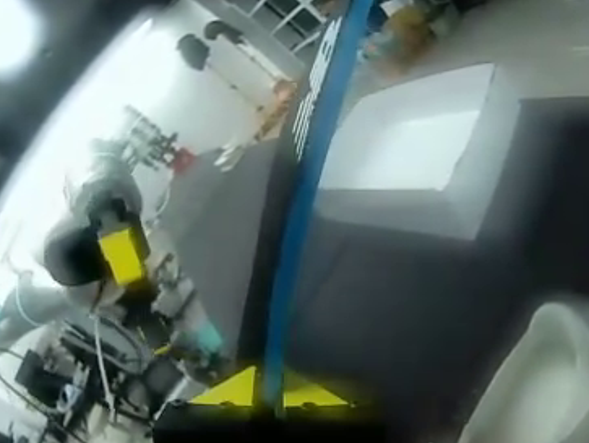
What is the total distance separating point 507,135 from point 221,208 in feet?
3.958

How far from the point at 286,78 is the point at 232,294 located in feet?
15.348

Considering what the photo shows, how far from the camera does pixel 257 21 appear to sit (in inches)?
182.05

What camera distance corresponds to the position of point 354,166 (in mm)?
580

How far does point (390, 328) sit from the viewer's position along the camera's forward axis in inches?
17.31

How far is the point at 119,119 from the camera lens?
142.6 cm

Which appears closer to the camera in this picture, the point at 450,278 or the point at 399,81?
the point at 450,278

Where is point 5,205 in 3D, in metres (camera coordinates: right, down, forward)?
(-3.854, -0.297, 3.398)

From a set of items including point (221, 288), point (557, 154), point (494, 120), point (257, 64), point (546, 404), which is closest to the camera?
point (546, 404)

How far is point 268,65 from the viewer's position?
4.769 metres

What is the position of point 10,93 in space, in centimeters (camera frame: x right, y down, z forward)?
(-378.1, -184.0, 321.1)

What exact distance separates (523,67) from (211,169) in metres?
2.265

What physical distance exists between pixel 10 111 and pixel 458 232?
16.996 feet

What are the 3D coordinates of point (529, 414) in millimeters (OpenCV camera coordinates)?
(194, 150, 195)

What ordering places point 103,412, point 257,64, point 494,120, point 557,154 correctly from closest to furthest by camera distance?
point 557,154 < point 494,120 < point 103,412 < point 257,64

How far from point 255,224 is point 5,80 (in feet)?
15.335

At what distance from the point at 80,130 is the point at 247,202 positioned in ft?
12.774

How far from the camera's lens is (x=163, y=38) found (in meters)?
4.151

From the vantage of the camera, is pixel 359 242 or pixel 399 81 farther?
pixel 399 81

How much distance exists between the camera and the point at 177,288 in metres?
3.392

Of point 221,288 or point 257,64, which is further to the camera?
point 257,64

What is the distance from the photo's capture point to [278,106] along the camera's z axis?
492.7 cm

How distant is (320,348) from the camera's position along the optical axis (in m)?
0.514
